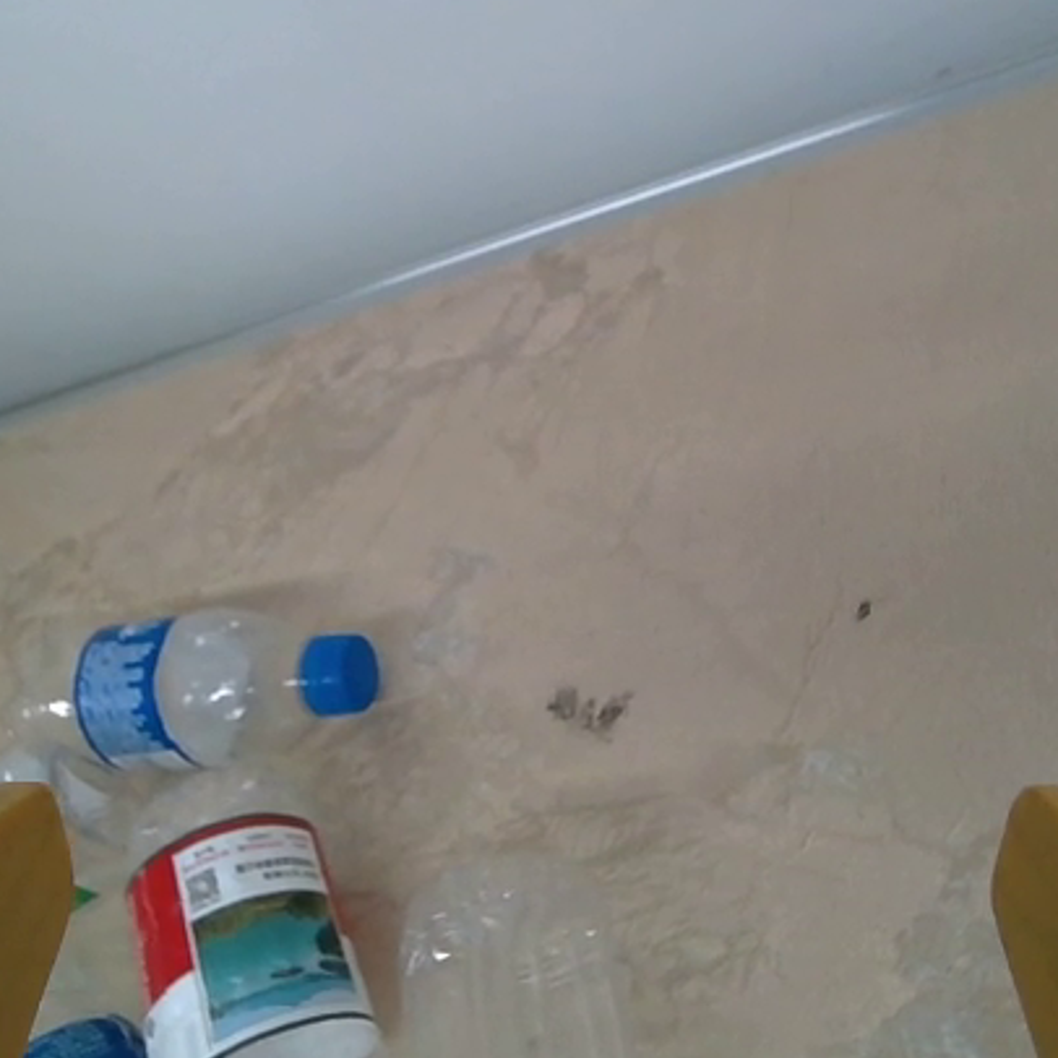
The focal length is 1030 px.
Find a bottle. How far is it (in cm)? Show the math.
Pixel: (160, 691)
Edges: (185, 612), (197, 768)
Span in the image = √((197 − 185)² + (768 − 612)²) = 156 px
True span ≈ 6.0 cm
Distance from the camera = focal length × true span / span in the image = 1030 × 6.0 / 156 = 39.6 cm
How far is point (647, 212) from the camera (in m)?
0.525
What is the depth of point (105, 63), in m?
0.578
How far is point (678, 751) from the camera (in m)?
0.337
